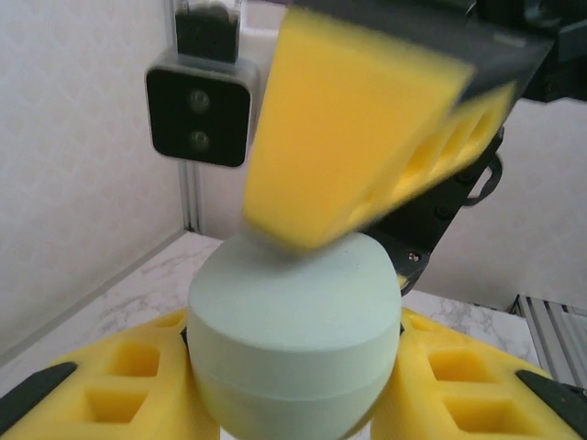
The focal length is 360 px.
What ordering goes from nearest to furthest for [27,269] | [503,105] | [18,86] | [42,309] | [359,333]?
[359,333] → [503,105] → [18,86] → [27,269] → [42,309]

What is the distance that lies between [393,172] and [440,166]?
22 millimetres

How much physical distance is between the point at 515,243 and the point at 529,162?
5.99 inches

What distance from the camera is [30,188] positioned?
19.84 inches

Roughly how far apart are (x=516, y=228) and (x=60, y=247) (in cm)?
78.0

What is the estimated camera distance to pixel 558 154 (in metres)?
0.571

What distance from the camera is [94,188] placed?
609 mm

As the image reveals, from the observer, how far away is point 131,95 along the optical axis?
2.104 ft

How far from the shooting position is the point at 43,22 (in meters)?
0.468

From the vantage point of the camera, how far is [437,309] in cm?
63.9

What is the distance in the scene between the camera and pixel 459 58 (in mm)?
63

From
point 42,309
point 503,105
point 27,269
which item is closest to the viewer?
point 503,105

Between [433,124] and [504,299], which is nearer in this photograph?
[433,124]

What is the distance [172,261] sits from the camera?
0.731 meters

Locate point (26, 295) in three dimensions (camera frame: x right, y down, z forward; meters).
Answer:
(-0.398, 0.114, 0.535)

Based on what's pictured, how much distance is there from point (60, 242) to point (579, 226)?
86.0 cm

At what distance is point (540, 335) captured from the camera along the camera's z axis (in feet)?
1.950

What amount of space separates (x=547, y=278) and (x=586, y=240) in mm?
94

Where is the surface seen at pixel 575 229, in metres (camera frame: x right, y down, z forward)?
(0.486, 0.017, 0.608)

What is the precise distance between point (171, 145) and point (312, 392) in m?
0.127

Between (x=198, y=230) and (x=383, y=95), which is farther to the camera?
(x=198, y=230)

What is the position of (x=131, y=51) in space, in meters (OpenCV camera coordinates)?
(-0.275, -0.290, 0.615)

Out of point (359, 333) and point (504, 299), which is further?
point (504, 299)
